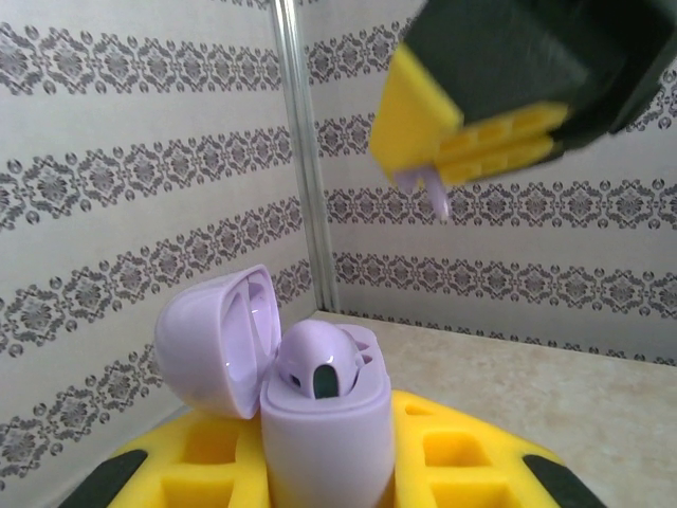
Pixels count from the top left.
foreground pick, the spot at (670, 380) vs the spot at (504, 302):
The spot at (670, 380)
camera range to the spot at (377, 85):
71.6 centimeters
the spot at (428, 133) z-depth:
13.1 centimeters
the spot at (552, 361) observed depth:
59.5 centimeters
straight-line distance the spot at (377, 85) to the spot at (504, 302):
43.4 centimeters
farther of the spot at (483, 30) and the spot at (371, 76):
The spot at (371, 76)
